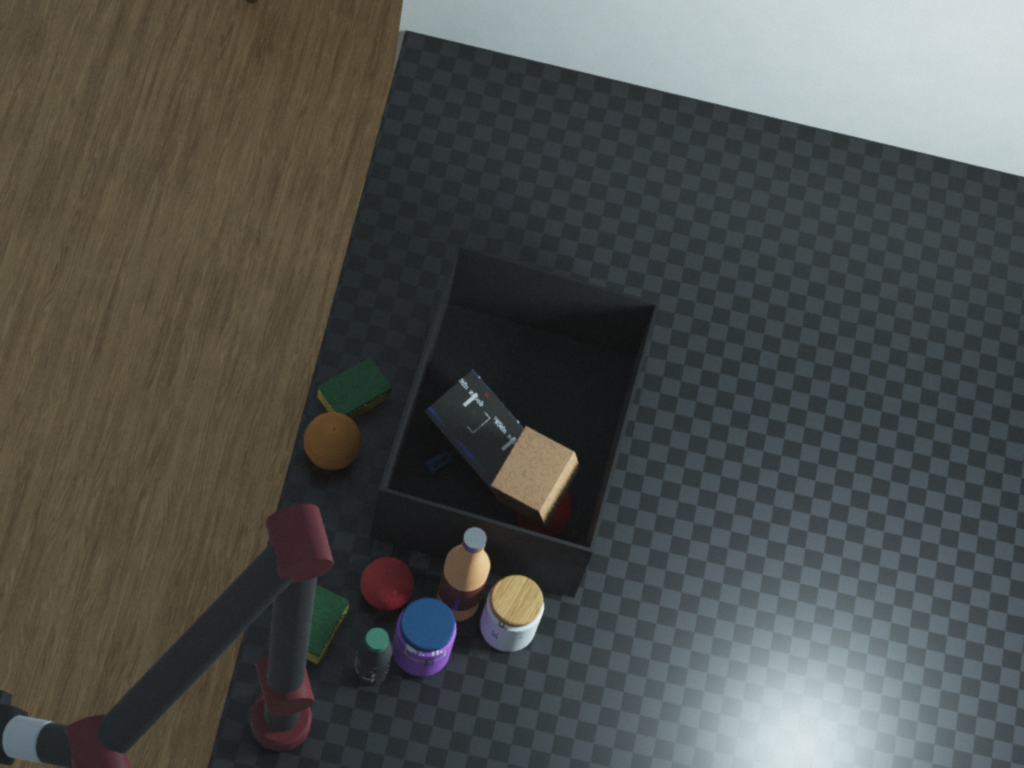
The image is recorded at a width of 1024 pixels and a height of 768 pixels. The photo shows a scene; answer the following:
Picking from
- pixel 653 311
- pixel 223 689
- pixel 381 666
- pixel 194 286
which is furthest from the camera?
pixel 194 286

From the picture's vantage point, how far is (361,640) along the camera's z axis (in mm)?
3078

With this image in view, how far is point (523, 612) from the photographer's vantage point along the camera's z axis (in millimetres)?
3108

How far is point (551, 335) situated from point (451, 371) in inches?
6.44

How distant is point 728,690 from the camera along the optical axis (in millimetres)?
3210

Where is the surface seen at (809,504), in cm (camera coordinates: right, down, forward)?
(43.3, 17.5, 335.2)

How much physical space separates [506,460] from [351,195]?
152.3 cm

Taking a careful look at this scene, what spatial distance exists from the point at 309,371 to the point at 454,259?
1.159m

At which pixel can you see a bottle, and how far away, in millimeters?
(373, 657), 3062 millimeters

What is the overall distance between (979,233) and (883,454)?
1.409 ft

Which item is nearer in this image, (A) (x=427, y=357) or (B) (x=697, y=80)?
(A) (x=427, y=357)

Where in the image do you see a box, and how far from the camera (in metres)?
[535,476], 3.131 metres

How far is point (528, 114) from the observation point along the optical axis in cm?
359.1

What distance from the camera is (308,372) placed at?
4372mm

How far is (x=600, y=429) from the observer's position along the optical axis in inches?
132.33

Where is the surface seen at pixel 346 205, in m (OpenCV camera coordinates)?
(-0.326, -0.352, 4.543)

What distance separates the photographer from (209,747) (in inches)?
158.57

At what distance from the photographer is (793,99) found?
3593 mm

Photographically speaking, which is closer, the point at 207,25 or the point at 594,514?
the point at 594,514
